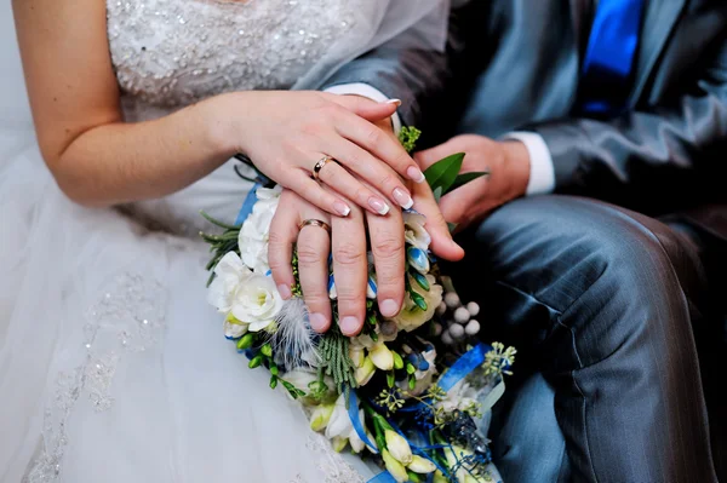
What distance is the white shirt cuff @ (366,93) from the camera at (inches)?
33.8 in
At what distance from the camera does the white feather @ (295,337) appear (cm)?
71.2 cm
